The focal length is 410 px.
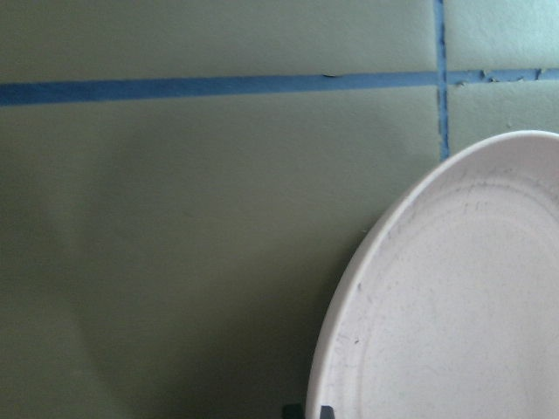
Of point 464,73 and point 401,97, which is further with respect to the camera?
point 464,73

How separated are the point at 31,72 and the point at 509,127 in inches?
13.42

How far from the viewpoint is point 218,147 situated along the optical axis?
8.74 inches

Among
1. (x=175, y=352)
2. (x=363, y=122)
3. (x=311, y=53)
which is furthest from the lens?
(x=363, y=122)

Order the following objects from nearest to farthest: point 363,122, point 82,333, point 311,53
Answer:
point 82,333 → point 311,53 → point 363,122

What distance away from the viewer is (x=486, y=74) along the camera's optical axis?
320mm

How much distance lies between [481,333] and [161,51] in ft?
0.786

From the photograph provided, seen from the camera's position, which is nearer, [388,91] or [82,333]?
[82,333]

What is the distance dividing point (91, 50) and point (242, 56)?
0.251 ft

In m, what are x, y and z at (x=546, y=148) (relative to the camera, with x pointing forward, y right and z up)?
(0.243, 0.160, 0.038)

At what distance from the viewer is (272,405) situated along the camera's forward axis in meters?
0.249

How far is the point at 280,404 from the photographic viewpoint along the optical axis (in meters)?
0.251

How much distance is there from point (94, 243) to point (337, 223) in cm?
14.3

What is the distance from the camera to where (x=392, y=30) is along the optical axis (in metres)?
0.272

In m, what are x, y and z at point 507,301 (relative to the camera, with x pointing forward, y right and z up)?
(0.251, 0.141, -0.056)

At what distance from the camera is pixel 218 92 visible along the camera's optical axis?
0.220 metres

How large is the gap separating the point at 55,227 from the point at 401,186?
0.213m

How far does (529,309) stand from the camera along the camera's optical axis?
0.845 ft

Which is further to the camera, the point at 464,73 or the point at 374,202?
the point at 464,73

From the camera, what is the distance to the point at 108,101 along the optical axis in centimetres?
19.5

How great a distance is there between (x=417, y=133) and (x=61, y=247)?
234 millimetres

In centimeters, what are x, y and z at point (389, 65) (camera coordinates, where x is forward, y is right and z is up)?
(27.3, 7.4, 9.9)

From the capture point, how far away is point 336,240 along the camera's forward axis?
26.2 cm
